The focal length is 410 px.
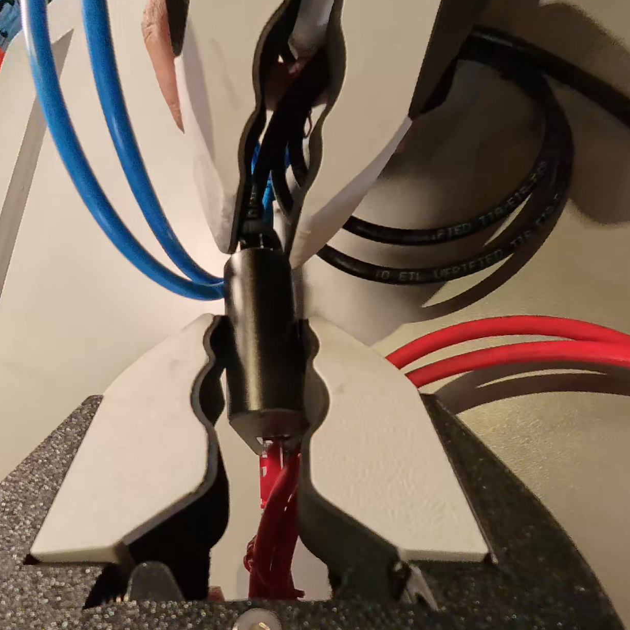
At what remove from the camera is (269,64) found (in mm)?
135

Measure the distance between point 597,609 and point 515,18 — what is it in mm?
236

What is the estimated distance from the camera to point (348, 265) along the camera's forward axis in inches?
6.82

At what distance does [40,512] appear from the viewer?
2.34 inches

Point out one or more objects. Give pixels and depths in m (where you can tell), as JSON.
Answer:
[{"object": "red cord", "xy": [570, 353]}, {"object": "switch", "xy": [262, 341], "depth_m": 0.113}]

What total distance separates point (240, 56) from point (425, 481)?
119 millimetres

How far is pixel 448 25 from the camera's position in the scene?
0.127 meters

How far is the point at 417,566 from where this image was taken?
0.198 ft

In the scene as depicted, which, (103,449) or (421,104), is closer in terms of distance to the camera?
(103,449)

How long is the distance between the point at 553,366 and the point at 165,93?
0.540 ft

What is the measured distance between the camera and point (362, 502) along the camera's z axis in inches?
2.69

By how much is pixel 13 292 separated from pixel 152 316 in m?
0.187

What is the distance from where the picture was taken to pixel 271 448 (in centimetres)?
11.6

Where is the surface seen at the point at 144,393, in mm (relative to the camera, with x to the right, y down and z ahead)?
(-39, 18, 88)

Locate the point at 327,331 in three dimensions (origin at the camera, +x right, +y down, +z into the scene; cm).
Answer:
(0.2, 0.6, 11.7)

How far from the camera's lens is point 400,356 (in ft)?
0.450

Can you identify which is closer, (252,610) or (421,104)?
(252,610)
